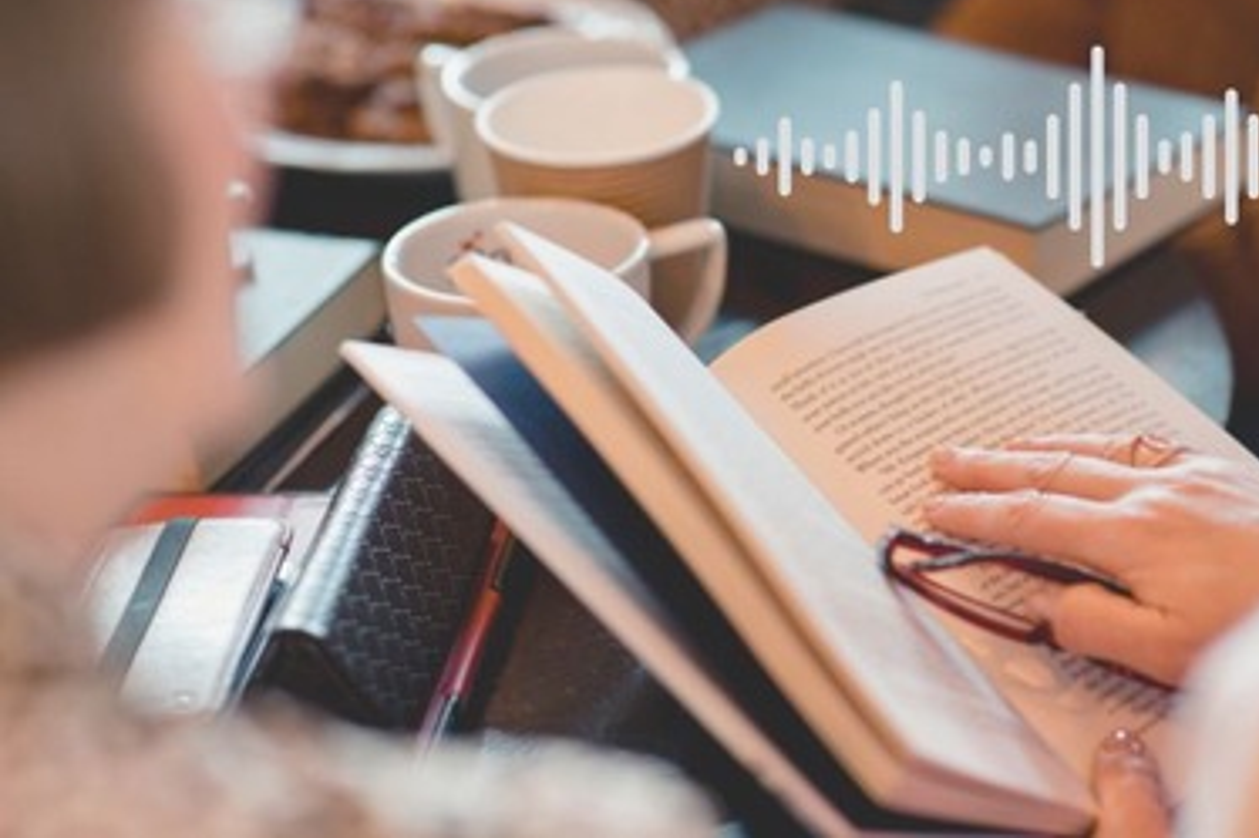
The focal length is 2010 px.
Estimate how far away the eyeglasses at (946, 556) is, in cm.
79.2
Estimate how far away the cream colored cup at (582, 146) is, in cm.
108.6
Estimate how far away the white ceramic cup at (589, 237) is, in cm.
99.2
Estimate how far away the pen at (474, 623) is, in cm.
79.8
